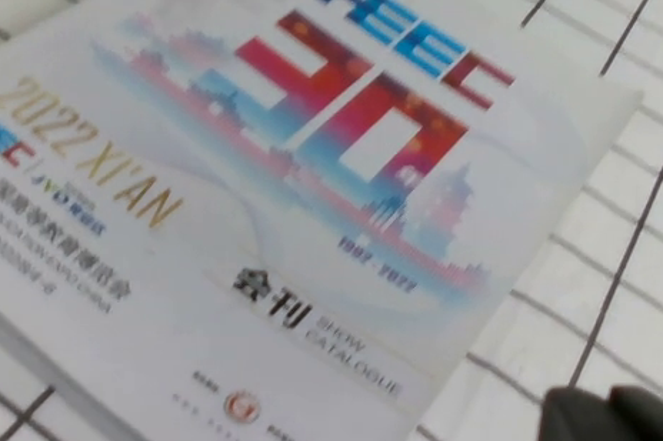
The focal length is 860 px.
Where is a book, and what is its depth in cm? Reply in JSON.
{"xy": [230, 200], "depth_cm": 32.4}
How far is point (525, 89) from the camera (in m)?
0.412
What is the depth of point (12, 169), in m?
0.306
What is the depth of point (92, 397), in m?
0.266
